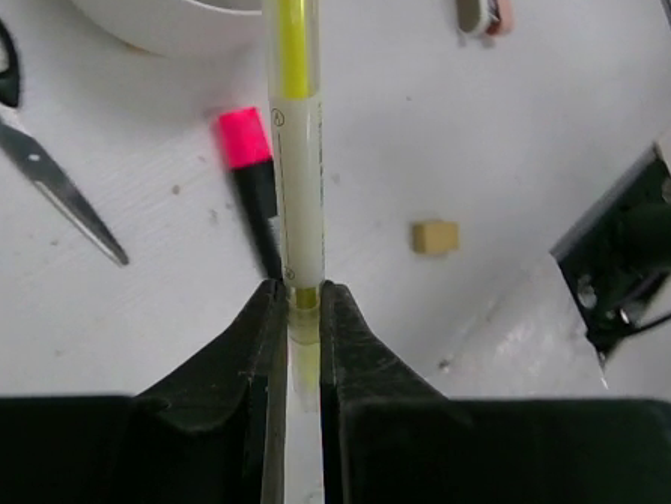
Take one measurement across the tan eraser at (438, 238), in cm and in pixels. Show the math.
True size ≈ 3.5 cm
Opposite edges: (412, 238), (458, 238)
Size in the image = 458 − 412 = 46 px
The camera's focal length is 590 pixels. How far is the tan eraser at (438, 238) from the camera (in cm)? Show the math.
Depth = focal length × true size / size in the image = 590 × 3.5 / 46 = 44.9 cm
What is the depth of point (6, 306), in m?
0.288
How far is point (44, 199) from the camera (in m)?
0.299
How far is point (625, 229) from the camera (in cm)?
53.1
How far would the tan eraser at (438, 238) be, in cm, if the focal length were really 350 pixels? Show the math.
Depth = focal length × true size / size in the image = 350 × 3.5 / 46 = 26.6 cm
